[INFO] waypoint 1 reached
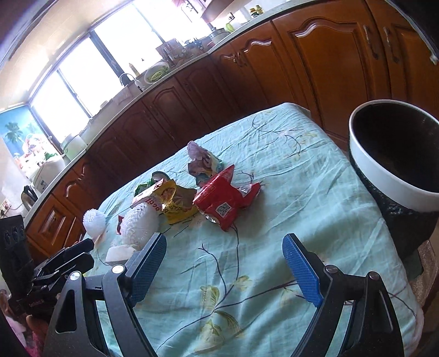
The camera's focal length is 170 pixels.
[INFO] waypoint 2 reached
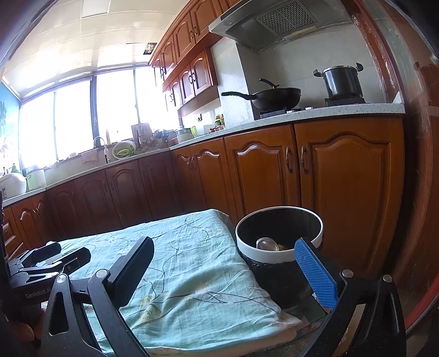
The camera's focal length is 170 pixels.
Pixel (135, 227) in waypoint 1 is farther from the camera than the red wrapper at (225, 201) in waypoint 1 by 3.4 centimeters.
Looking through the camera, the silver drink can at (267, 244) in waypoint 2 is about 31.5 centimeters away.
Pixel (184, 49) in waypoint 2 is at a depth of 122.6 centimeters.
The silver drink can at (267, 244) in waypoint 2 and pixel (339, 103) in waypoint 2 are 73.3 centimeters apart.
